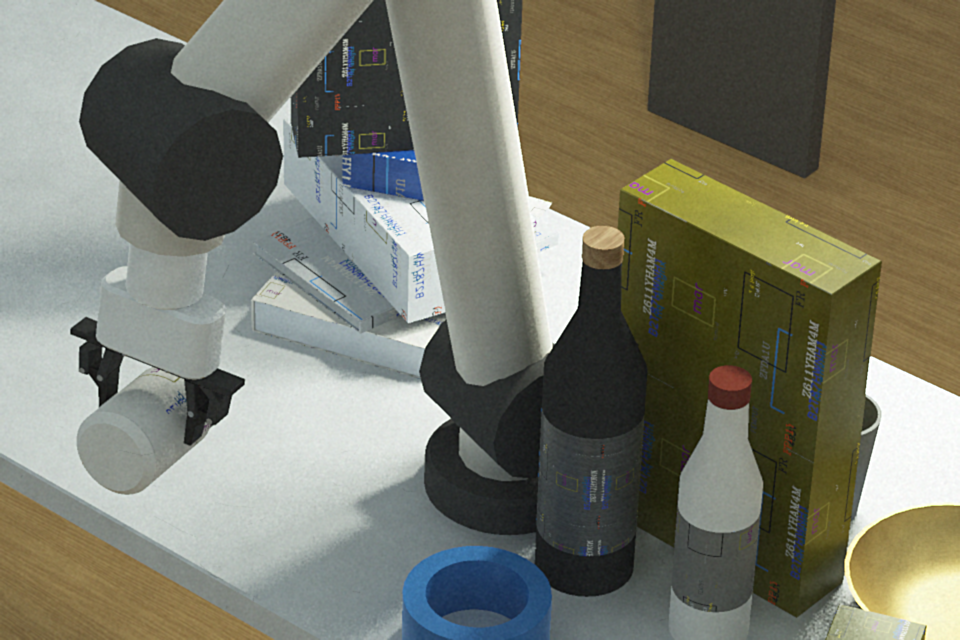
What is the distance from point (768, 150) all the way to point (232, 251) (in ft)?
5.658

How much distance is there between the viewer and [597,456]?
231.4 cm

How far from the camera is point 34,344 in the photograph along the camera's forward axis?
263.8 cm

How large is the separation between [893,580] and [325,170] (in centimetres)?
61.1

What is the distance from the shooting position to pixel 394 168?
261.4 centimetres

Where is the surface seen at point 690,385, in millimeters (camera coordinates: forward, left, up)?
(2348, -156, -49)

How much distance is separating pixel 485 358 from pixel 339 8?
37.1 cm

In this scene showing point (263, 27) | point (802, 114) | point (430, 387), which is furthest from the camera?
point (802, 114)

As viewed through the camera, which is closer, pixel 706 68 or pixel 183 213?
pixel 183 213

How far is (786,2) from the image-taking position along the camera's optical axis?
13.848ft

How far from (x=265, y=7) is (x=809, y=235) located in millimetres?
439

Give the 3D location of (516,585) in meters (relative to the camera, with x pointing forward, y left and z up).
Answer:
(2.344, -0.027, -0.196)

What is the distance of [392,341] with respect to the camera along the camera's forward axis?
2.606 metres

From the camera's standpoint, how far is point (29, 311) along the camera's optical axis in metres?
2.676

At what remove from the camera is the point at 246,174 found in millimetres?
2115

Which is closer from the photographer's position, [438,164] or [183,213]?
[183,213]

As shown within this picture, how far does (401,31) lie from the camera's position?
2.188 m

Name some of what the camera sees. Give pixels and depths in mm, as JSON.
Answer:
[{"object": "jar", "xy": [136, 433], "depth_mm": 2198}]
